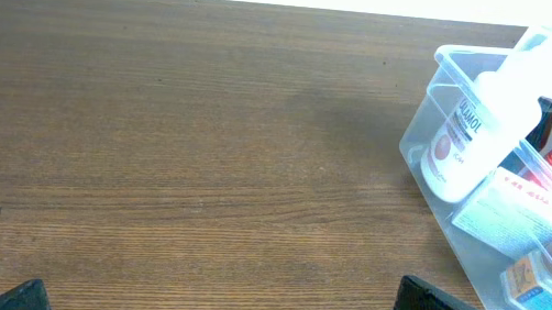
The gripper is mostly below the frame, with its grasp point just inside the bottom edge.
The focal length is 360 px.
> How far is the fingertip position from the container at x=504, y=224? Reply in plain English.
22.2 cm.
